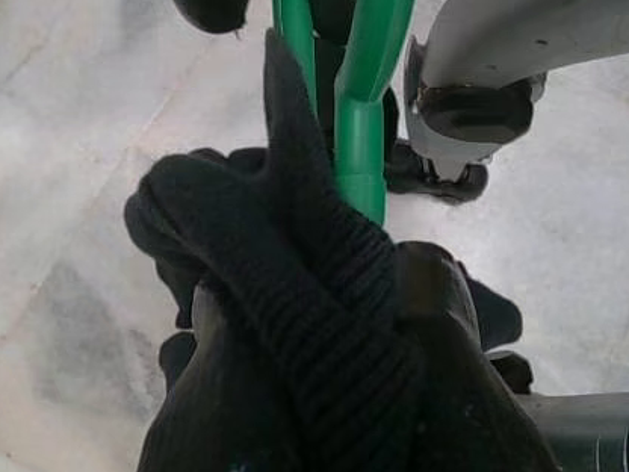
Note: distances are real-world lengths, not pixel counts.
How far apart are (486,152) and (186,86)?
41.6cm

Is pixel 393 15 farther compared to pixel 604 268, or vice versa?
pixel 604 268

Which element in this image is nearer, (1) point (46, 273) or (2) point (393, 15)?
(2) point (393, 15)

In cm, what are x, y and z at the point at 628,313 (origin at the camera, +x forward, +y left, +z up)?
(78.0, -39.0, -9.8)

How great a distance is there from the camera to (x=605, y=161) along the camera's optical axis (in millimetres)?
796

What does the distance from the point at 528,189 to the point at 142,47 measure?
20.40 inches

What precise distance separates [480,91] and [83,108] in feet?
1.750

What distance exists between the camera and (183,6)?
12.2 centimetres

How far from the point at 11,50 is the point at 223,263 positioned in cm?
82.3

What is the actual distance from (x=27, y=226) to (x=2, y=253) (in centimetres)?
4.7

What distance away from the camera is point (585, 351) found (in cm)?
77.1

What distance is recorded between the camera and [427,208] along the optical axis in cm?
76.0

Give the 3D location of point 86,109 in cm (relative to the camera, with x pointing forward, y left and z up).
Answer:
(75.9, 29.0, 16.0)

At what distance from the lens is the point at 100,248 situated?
0.747m

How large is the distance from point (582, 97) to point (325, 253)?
0.828m

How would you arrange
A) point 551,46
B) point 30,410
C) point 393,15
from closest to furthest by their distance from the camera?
point 393,15 → point 551,46 → point 30,410

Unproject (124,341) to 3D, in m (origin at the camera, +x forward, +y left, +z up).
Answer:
(0.739, 0.237, -0.132)

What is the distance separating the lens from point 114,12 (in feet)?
2.528

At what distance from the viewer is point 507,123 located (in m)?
0.419

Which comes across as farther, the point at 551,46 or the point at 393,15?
the point at 551,46

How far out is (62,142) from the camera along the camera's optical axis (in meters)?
0.754

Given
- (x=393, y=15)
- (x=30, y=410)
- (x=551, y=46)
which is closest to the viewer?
(x=393, y=15)

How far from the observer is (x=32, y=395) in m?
0.725
